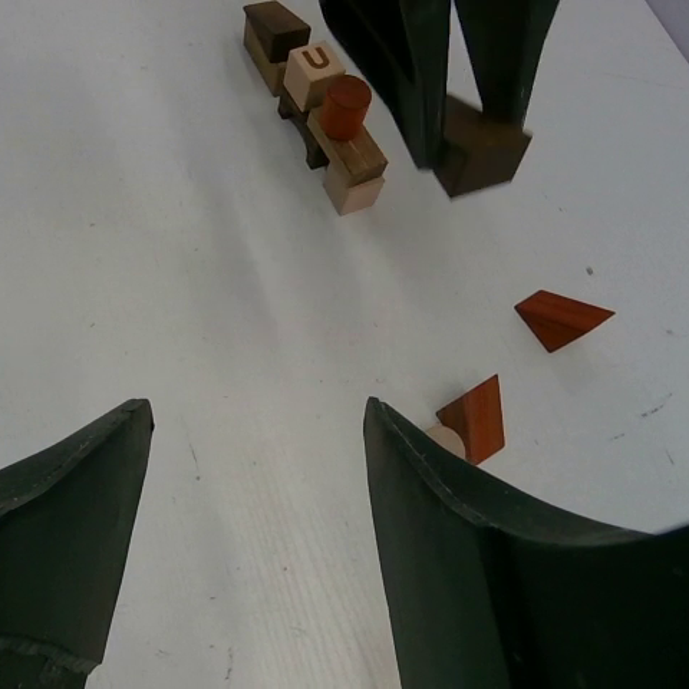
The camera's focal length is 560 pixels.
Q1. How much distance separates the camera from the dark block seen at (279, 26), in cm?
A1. 39.9 centimeters

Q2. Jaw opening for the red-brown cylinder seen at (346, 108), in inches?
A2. 1.1 inches

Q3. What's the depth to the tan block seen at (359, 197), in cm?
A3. 39.8 centimeters

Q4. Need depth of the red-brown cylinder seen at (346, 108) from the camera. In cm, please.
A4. 35.3 centimeters

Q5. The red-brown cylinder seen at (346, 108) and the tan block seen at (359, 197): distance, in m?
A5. 0.065 meters

